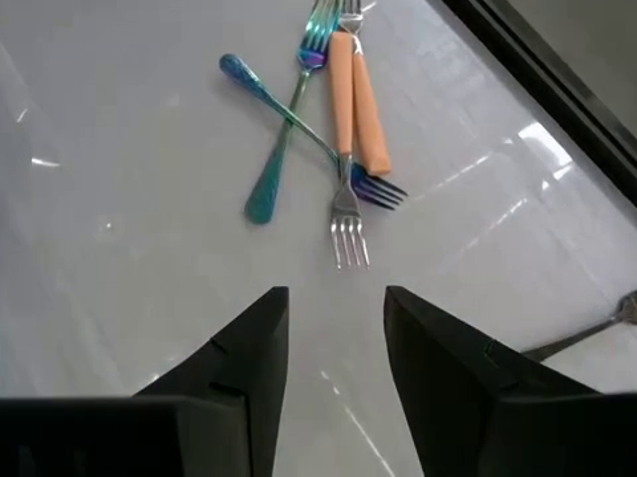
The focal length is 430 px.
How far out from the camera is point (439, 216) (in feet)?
1.09

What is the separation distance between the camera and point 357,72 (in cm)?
34.8

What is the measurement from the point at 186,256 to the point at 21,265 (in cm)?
10.5

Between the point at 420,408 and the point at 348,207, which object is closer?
the point at 420,408

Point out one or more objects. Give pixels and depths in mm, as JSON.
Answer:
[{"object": "teal fork", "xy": [266, 195], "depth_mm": 312}, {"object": "orange-handled fork", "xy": [366, 117], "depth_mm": 335}]

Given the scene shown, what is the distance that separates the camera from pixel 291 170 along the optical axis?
0.32 meters

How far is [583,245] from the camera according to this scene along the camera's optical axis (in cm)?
34.4

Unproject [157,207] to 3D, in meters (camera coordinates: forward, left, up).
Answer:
(0.300, 0.113, 0.022)

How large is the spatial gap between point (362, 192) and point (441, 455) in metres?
0.25

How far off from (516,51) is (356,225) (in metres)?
0.22

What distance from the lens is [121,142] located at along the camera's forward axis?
0.31m

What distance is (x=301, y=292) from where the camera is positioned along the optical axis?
0.980 feet

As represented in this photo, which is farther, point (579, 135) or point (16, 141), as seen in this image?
point (579, 135)

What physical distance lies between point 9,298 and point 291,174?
20.3 centimetres

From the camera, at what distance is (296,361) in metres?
0.28

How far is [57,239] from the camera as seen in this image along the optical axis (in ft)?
0.93

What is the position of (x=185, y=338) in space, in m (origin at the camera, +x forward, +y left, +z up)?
(0.278, 0.086, -0.065)
